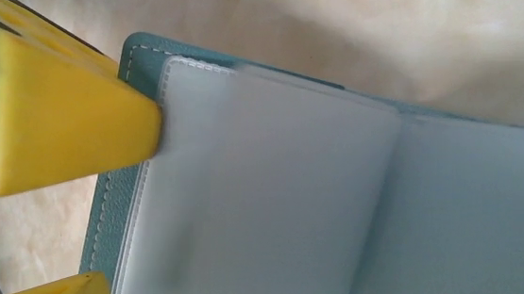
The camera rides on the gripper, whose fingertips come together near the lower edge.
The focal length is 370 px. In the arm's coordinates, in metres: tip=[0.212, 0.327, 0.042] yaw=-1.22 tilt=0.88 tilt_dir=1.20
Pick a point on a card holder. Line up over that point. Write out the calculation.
Card holder: at (297, 232)
Spot straight below the gripper: (249, 288)
Gap right in the image ≈ 0.010 m
Gap up in the image ≈ 0.015 m
Image right, in the arm's axes = (cos(yaw), sin(yaw)) = (cos(-1.22), sin(-1.22)) = (0.344, -0.939)
Image up, in the arm's axes = (-sin(yaw), cos(yaw)) = (0.939, 0.344)
Move = gap right × image right + gap up × image up = 0.010 × (0.344, -0.939) + 0.015 × (0.939, 0.344) = (0.018, -0.004) m
Target = tip + move = (0.212, 0.327) + (0.018, -0.004) = (0.230, 0.323) m
Distance to move = √(0.018² + (-0.004)²) = 0.018 m
Lined up to begin with (within 0.02 m)? 0.018 < 0.02, so yes
